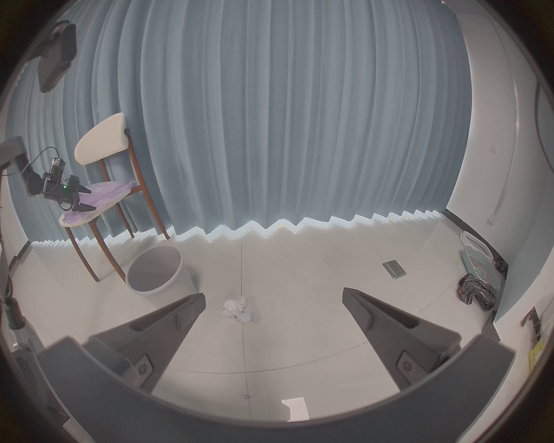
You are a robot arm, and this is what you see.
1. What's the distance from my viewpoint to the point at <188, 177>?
Maybe 69.8 cm.
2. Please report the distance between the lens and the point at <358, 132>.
Roughly 66.3 cm from the viewpoint.
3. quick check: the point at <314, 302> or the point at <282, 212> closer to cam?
Looks like the point at <314, 302>.
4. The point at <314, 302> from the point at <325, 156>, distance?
They're about 70.8 cm apart.
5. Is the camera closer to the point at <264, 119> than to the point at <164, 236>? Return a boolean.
true
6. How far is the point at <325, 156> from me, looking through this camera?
The depth is 73.6 cm.
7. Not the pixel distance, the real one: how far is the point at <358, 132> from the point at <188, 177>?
92.9 cm or so.
